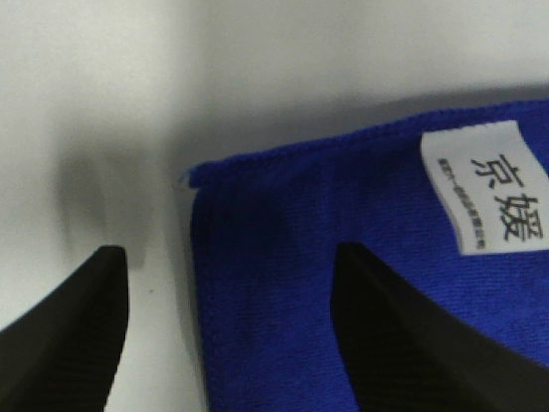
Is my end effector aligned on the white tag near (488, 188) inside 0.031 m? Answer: no
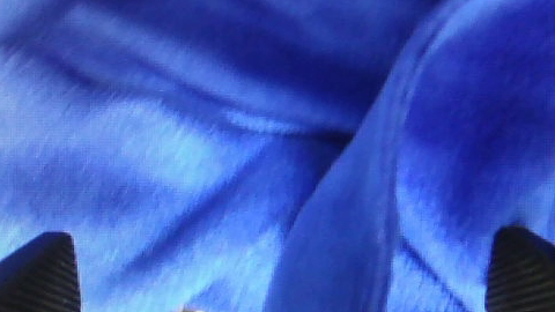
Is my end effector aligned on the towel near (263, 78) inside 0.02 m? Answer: no
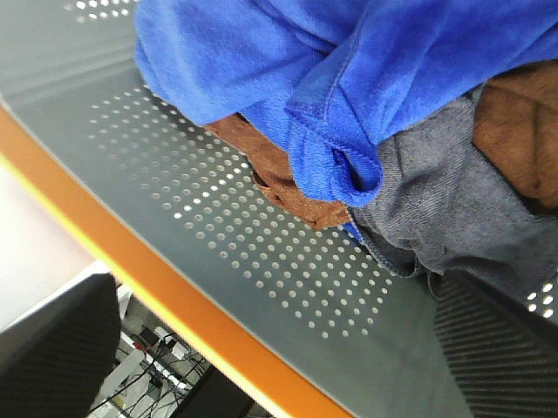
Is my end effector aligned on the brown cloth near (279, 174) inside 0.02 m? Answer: no
